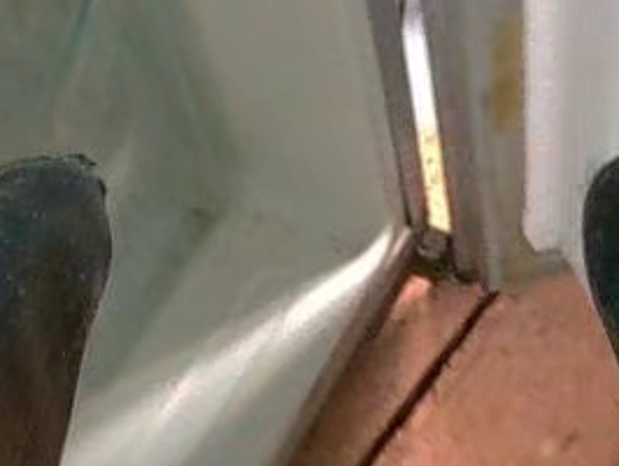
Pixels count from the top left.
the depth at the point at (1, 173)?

9.0 cm

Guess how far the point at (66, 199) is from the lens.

8.7 cm

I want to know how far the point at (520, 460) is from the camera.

45.4 cm

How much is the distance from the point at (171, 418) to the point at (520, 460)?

16.2 cm

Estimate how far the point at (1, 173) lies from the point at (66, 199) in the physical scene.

0.8 cm

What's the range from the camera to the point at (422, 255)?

49.0 cm

